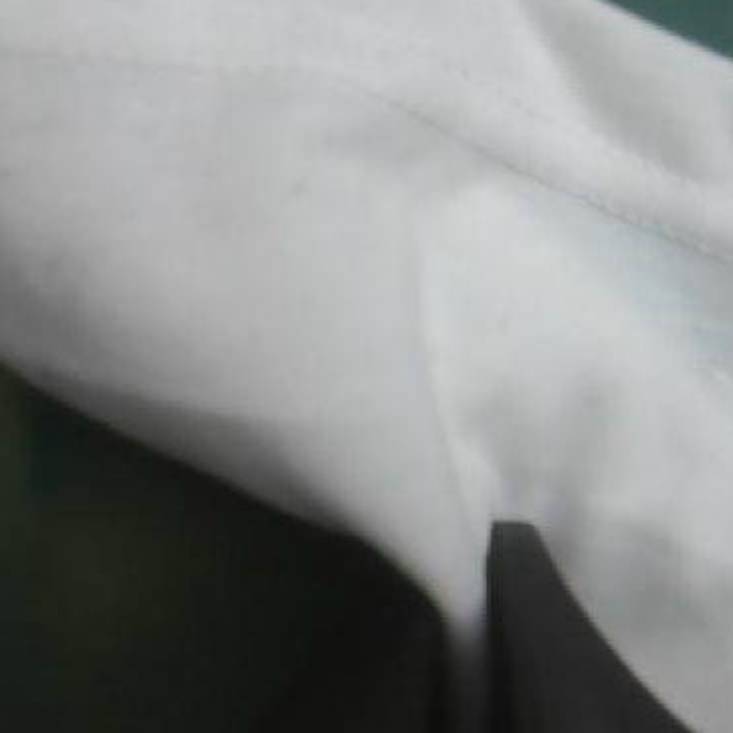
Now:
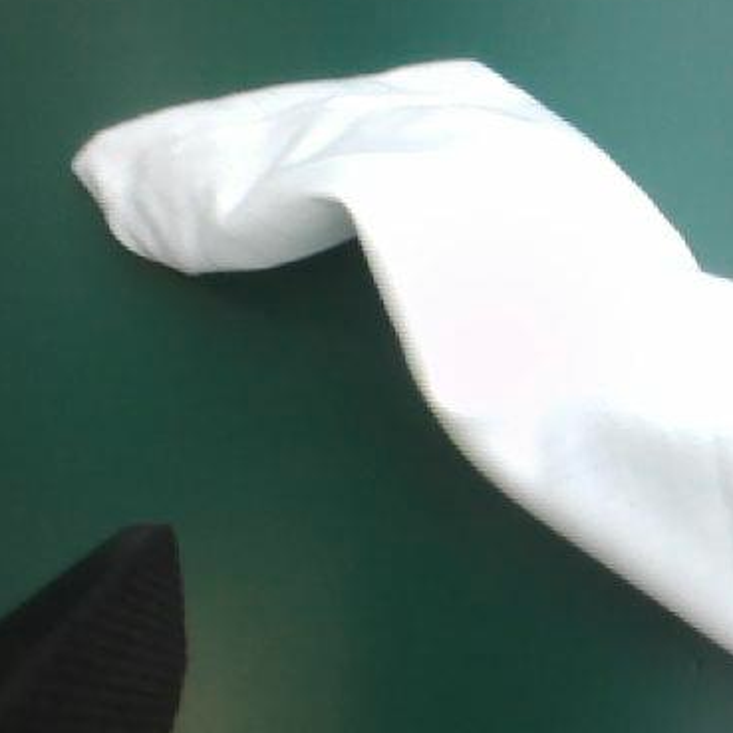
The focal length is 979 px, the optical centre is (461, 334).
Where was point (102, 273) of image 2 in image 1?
out of view
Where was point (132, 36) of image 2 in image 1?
out of view
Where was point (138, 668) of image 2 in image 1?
on the gripper
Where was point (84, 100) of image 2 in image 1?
out of view
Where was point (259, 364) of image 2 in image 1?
out of view
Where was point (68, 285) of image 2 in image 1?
out of view
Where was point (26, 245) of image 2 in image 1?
out of view
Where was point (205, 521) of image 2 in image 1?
out of view
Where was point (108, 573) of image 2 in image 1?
on the gripper
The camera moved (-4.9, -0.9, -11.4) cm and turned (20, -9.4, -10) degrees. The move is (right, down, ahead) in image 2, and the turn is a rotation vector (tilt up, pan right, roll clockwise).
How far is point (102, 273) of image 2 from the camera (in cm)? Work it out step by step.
Match in image 1: out of view, so can't triangulate
Depth ~ 25.6 cm
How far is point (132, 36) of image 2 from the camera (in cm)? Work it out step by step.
Match in image 1: out of view, so can't triangulate
Depth ~ 26.6 cm
